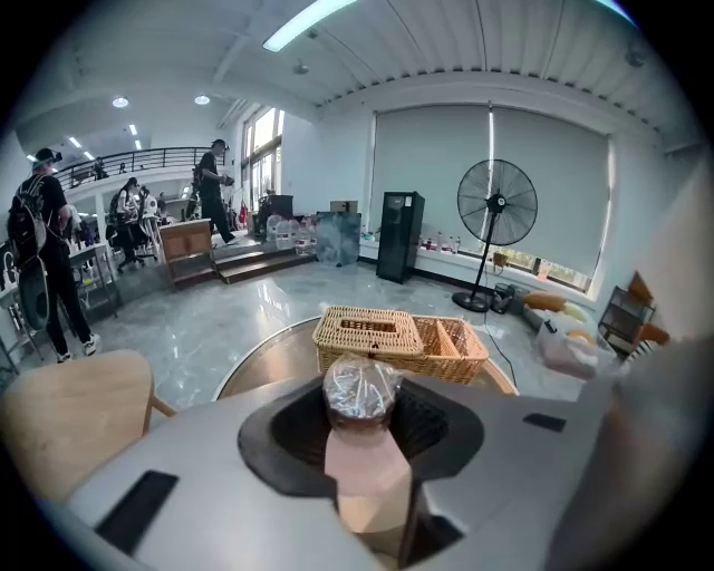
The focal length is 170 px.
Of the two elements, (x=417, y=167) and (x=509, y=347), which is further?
(x=417, y=167)

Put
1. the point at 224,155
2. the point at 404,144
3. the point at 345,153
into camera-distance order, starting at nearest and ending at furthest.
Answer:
the point at 404,144 < the point at 345,153 < the point at 224,155

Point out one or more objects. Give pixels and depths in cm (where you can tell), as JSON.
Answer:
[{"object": "small pinkish container", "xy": [364, 467]}, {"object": "rectangular woven wicker basket", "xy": [397, 339], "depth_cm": 27.3}]

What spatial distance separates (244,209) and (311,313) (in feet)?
20.27

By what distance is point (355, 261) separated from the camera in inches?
116.50

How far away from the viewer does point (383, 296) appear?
1.76 metres

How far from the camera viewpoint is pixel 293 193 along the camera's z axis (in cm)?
355.9

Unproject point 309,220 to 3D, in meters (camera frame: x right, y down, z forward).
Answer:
(-0.863, -1.187, 2.812)

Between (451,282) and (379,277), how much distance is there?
1052 millimetres

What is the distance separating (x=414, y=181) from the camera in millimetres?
2251

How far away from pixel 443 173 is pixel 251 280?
3.00 meters

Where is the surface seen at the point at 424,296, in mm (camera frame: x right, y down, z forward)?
(755, 106, 1837)

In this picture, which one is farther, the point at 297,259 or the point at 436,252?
the point at 297,259

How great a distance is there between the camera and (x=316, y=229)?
2.73m

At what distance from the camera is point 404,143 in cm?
213.6

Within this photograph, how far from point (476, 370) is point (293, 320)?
4.060 ft

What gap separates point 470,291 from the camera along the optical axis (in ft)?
6.82

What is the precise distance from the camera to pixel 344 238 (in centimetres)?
255.9
